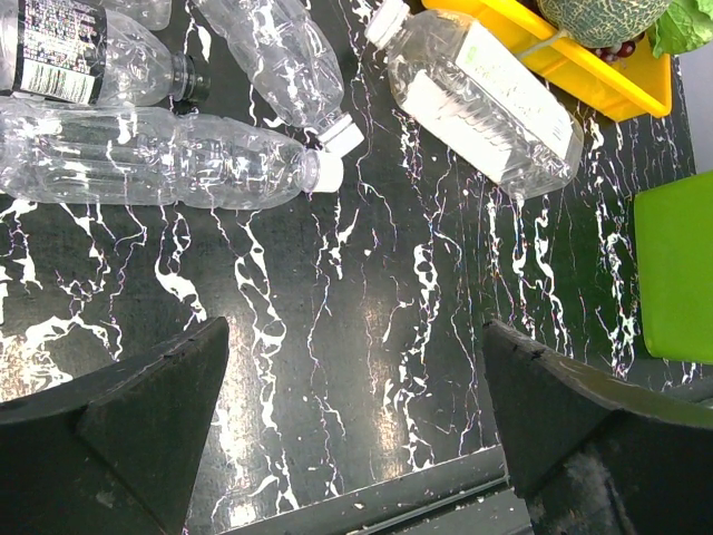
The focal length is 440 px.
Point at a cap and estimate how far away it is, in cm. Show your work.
Location: (342, 136)
Endpoints: (326, 149), (355, 125)
Size in the image = sqrt((355 - 326)^2 + (149 - 125)^2) = 38 px
Physical size ≈ 2.9 cm
Depth = focal length * physical size / size in the image = 440 * 2.9 / 38 = 33.6 cm
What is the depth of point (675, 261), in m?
0.540
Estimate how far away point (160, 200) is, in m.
0.269
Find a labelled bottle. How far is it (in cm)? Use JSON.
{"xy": [457, 80], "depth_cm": 35.6}
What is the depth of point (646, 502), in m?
0.065
